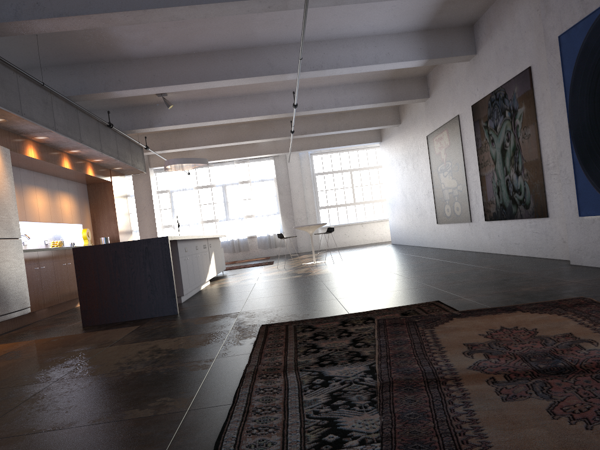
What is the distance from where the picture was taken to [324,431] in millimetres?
2063

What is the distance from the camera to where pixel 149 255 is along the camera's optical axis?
255 inches

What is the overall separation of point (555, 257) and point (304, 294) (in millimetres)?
3514

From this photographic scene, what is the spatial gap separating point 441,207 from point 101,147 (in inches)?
286

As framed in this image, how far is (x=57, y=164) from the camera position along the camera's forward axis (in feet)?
29.9

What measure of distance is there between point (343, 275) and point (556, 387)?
261 inches

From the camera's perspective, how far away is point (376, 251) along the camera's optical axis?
14.5 m

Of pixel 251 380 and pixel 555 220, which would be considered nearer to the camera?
pixel 251 380

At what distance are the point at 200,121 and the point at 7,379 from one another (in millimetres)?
8507

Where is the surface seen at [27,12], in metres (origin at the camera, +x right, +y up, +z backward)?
(-2.96, 2.31, -5.91)

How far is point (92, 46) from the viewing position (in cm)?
809

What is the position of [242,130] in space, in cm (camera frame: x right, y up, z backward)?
(-159, 261, -1465)

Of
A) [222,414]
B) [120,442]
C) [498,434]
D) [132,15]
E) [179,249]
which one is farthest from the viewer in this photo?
[179,249]

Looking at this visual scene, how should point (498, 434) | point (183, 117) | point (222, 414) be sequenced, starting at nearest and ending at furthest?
point (498, 434) → point (222, 414) → point (183, 117)

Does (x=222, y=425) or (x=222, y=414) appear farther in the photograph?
(x=222, y=414)

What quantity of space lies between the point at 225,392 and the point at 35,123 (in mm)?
5908

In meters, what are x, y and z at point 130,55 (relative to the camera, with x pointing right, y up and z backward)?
(-2.73, 2.73, -8.66)

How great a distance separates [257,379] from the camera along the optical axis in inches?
114

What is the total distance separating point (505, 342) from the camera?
3.00m

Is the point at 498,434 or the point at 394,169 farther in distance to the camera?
the point at 394,169

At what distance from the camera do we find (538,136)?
7.21 m

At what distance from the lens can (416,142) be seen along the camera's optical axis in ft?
44.1

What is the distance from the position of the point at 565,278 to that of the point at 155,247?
4.65 m
